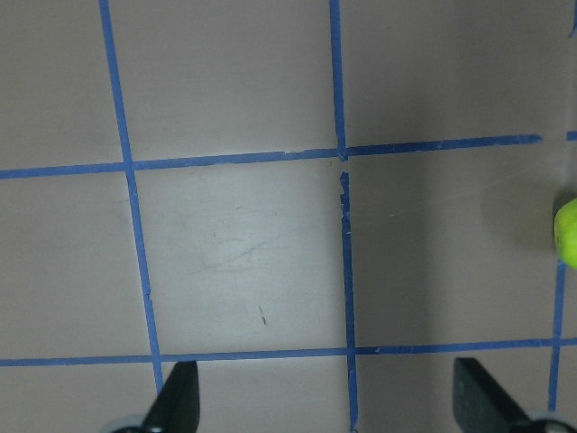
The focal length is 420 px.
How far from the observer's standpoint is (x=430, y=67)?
16.99 inches

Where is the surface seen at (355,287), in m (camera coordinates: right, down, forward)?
(0.075, 0.080, 0.485)

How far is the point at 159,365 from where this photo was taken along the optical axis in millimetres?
518

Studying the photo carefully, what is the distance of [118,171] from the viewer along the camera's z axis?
47.0 cm

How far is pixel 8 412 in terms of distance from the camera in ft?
1.778

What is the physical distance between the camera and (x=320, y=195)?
46.4 cm

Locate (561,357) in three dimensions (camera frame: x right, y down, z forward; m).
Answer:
(0.319, 0.165, 0.492)

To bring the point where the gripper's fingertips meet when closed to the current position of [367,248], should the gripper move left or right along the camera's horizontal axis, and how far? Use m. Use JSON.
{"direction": "right", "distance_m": 0.074}

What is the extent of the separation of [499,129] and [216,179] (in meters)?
0.307

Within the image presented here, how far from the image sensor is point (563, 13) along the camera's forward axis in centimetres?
41.5

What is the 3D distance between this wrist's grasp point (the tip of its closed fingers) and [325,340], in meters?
0.353

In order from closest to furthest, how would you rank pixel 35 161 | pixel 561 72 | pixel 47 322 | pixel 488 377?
pixel 488 377 < pixel 561 72 < pixel 35 161 < pixel 47 322

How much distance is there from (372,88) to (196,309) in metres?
0.321

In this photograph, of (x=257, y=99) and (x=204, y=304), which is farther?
(x=204, y=304)

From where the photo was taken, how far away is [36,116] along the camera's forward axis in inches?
18.14

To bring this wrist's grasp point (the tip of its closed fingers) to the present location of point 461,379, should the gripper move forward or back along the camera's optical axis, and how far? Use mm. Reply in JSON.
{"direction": "back", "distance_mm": 22}

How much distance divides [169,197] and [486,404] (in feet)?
1.347

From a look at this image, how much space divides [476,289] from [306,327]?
201mm

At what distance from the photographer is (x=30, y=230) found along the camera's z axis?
1.603 feet

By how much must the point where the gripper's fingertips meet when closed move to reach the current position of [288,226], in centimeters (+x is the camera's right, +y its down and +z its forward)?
(-1.5, -4.8, 31.4)

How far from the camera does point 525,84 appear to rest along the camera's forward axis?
0.431 meters

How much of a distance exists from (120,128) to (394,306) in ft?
1.211

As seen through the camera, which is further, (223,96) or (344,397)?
(344,397)

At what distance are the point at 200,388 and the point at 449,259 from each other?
1.113ft

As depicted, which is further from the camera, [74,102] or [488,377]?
[74,102]

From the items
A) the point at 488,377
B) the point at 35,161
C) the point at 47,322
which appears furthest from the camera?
the point at 47,322

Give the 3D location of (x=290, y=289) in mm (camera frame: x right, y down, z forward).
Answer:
(0, 83, 489)
